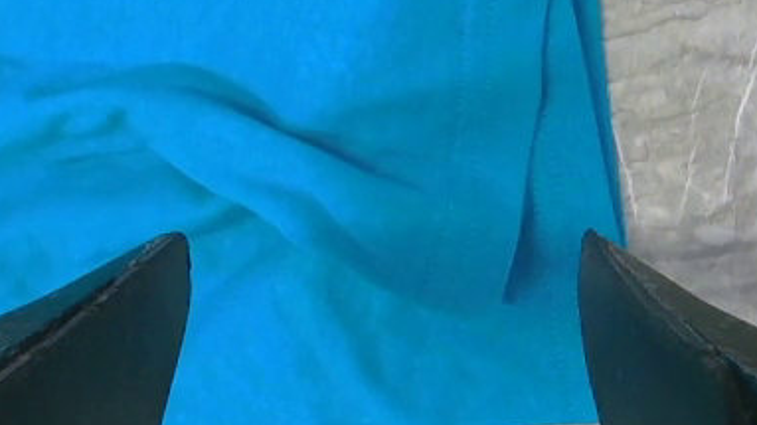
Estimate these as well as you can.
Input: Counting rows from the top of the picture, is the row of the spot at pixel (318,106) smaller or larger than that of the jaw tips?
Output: smaller
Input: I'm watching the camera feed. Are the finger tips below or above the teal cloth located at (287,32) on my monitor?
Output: below
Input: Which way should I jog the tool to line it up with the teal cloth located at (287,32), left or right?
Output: left
